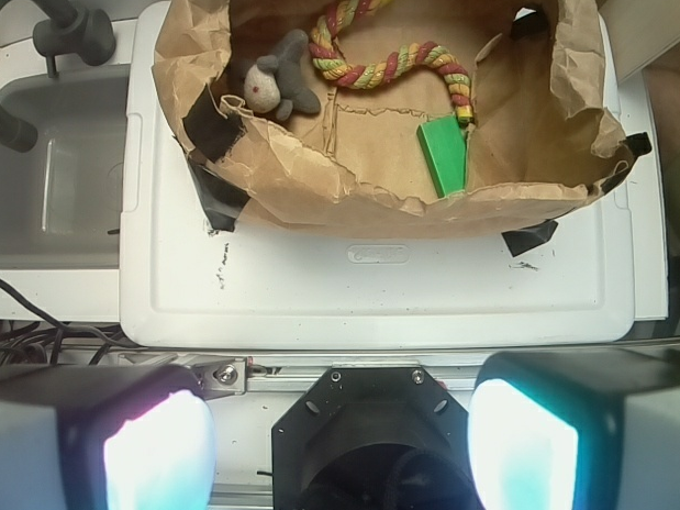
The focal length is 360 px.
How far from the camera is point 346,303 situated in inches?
10.86

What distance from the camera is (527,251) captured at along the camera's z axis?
28.1cm

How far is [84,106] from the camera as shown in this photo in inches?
13.29

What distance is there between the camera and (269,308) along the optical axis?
27.5 cm

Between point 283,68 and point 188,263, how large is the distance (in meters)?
0.160

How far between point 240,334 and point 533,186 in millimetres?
218

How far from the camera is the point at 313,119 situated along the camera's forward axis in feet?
0.933

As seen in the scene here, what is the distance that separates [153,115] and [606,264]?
0.386 metres

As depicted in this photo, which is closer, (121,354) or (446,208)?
(446,208)

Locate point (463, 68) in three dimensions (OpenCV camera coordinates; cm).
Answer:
(9.6, -14.5, 27.8)

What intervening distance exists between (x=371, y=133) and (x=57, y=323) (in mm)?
313

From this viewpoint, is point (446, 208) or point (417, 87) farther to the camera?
point (417, 87)

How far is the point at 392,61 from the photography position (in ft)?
0.895

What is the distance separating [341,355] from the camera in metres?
0.273

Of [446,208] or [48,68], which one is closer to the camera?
[446,208]

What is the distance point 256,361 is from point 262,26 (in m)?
0.267

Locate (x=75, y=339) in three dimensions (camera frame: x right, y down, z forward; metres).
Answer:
(-0.218, 0.069, 0.279)

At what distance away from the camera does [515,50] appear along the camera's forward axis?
27.9 cm

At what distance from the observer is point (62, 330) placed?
0.941ft

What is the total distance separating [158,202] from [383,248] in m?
0.182

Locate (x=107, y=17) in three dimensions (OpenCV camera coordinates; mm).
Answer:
(-204, -210, 291)
